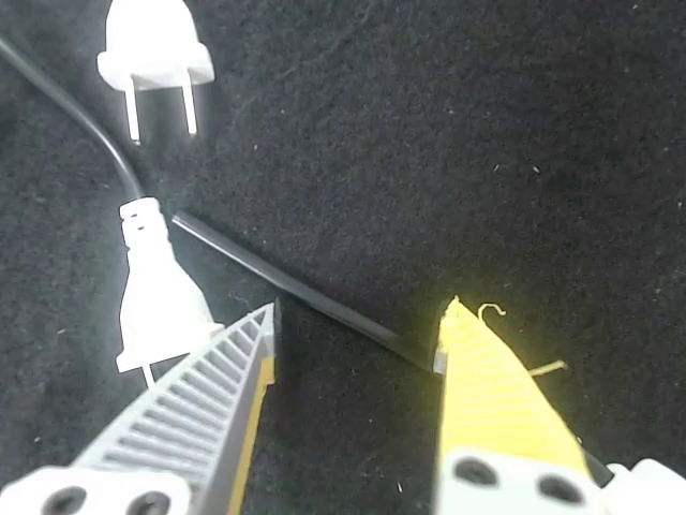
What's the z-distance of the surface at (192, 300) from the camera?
11.6 cm.
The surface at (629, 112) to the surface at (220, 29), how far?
10.8 cm.
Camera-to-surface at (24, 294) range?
11.9 cm.
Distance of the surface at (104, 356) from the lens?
12.1 cm.
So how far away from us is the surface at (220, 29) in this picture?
12.1 cm.
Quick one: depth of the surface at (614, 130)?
12.9 cm.
